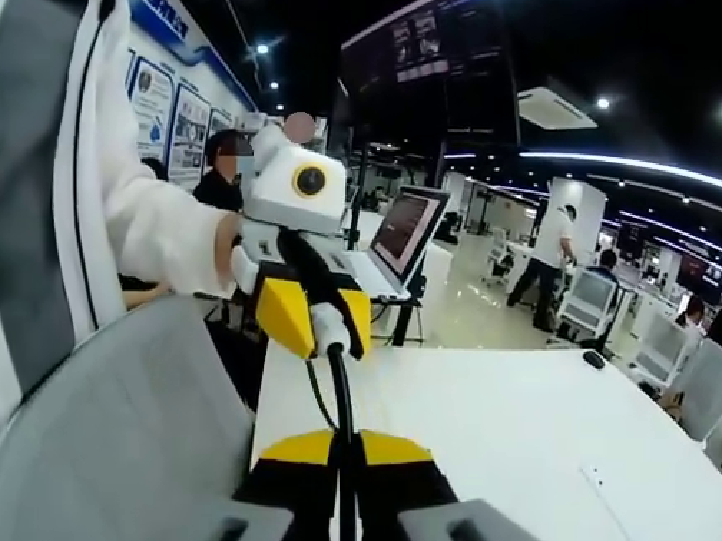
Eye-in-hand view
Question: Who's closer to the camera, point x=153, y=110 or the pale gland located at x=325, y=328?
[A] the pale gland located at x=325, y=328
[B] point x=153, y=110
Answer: [A] the pale gland located at x=325, y=328

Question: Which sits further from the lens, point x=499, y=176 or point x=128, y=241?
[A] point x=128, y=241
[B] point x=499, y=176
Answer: [B] point x=499, y=176

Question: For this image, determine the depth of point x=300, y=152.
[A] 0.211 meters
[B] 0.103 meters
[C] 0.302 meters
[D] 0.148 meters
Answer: [A] 0.211 meters

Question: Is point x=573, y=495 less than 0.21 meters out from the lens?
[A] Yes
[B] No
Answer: [B] No

